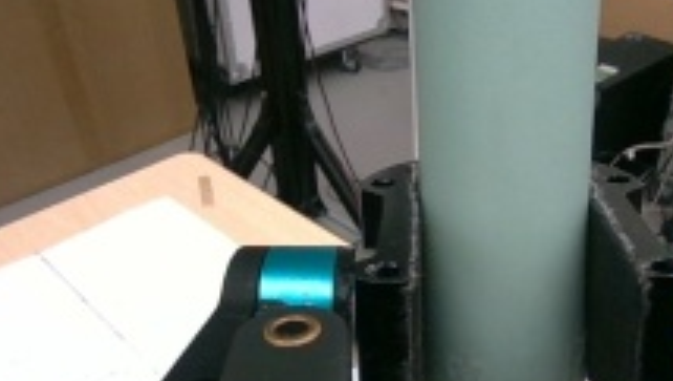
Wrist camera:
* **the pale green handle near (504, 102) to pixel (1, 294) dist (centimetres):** 63
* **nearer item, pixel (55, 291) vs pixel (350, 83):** pixel (55, 291)
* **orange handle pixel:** not found
